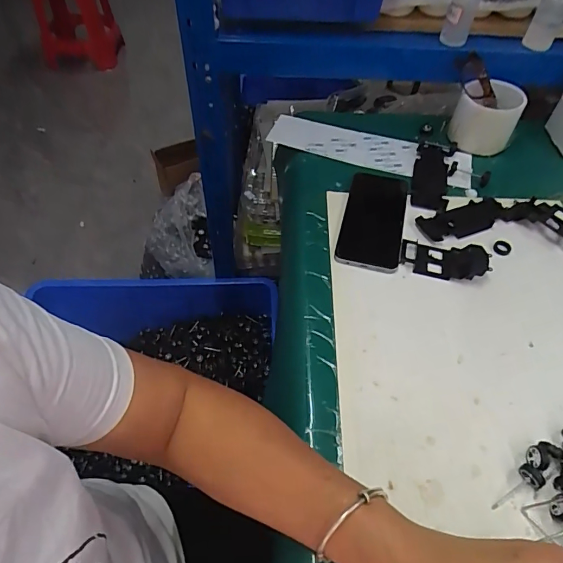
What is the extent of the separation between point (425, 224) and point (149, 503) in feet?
1.50

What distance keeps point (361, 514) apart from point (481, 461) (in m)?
0.15

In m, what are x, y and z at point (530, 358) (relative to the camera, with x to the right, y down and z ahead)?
(0.250, 0.078, 0.428)

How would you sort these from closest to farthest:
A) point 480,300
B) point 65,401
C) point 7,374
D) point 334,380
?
point 7,374
point 65,401
point 334,380
point 480,300

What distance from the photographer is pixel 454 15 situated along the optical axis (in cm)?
58.1

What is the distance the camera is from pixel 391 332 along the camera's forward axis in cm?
43.8

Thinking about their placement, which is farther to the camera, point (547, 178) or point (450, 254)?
point (547, 178)

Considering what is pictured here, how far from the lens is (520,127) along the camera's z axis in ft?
2.16

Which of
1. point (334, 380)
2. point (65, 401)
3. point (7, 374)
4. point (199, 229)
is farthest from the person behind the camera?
point (199, 229)

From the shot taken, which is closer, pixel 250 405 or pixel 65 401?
pixel 65 401

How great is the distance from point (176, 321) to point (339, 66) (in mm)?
721

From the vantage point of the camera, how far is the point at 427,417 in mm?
388

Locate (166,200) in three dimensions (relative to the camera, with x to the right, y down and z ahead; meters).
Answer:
(-0.350, -0.248, 1.300)

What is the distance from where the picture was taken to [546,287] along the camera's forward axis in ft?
1.60

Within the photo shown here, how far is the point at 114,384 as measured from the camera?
0.925ft

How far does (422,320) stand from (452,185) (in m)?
0.24

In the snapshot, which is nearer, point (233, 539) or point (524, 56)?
point (233, 539)

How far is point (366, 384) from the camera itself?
1.327 ft

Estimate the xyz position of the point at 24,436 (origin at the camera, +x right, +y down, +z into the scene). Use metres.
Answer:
(-0.131, 0.079, 0.217)

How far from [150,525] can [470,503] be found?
317 mm

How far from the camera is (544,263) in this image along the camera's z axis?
0.51 meters

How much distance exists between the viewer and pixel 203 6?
1.779ft

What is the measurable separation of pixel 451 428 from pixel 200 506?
30.7 centimetres
